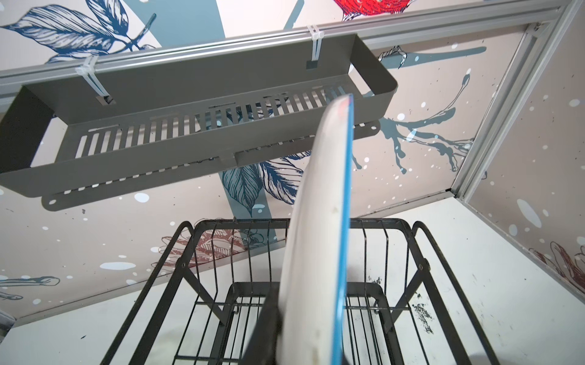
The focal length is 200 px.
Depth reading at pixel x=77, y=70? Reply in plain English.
The camera is separated from pixel x=77, y=70 by 22.7 cm.
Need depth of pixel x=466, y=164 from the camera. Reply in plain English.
Measured from the camera, pixel x=466, y=164 is 57.5 cm away.
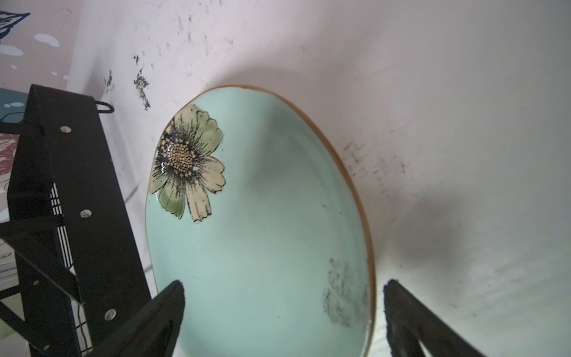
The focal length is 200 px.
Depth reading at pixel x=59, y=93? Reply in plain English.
The camera is separated from pixel x=59, y=93 by 23.6 cm.
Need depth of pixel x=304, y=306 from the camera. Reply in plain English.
Measured from the camera, pixel x=304, y=306 is 13.0 cm away.
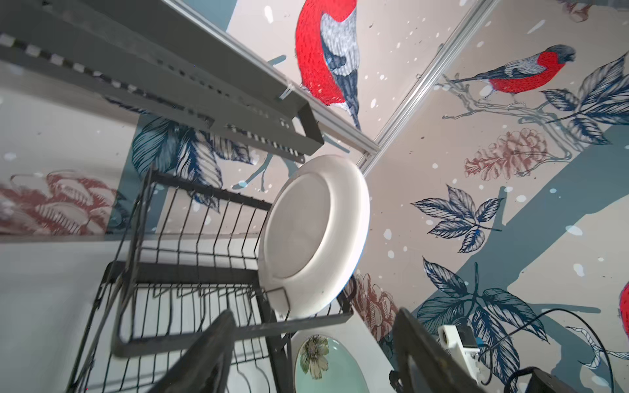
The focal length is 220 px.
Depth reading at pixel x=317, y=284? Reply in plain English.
The camera is separated from pixel x=317, y=284 by 22.5 cm.
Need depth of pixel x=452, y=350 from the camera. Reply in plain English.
Measured from the camera, pixel x=452, y=350 is 36.2 cm away.
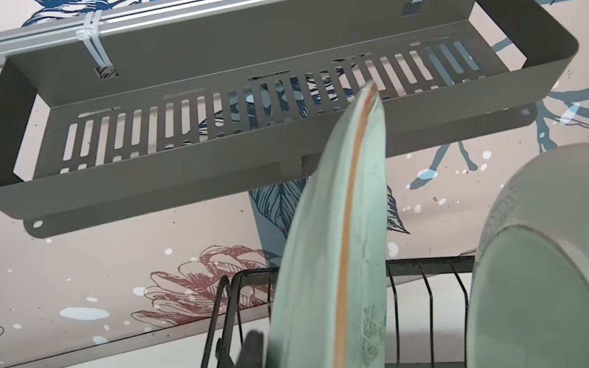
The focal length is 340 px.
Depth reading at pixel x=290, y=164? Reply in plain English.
The camera is separated from pixel x=290, y=164 by 23.8 cm.
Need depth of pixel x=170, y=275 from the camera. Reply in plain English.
Measured from the camera, pixel x=170, y=275 is 51.0 cm away.
